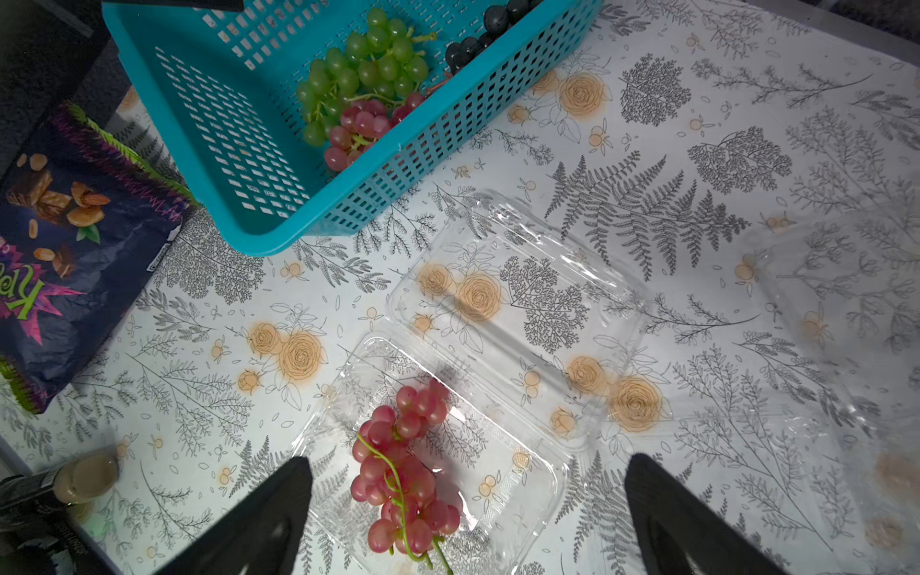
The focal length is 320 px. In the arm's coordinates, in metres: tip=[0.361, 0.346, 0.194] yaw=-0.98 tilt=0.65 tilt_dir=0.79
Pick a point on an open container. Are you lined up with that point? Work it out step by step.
Open container: pixel (518, 502)
Going straight down, the gripper lands at: (497, 394)
Offset right in the picture: about 0.016 m
Offset up in the picture: about -0.077 m
Picture right, in the arm's axes = (cos(yaw), sin(yaw)) = (cos(-0.98), sin(-0.98)) = (0.557, -0.830)
Picture up, in the arm's axes = (-sin(yaw), cos(yaw)) = (0.830, 0.557)
Move = offset right * picture right + offset up * picture up = 0.016 * (0.557, -0.830) + (-0.077) * (0.830, 0.557) = (-0.055, -0.056) m
Target = tip + move = (0.361, 0.346) + (-0.055, -0.056) = (0.306, 0.290) m
Length of the move = sqrt((-0.055)^2 + (-0.056)^2) = 0.078 m
Lined up (within 0.02 m)? 0.078 >= 0.02, so no
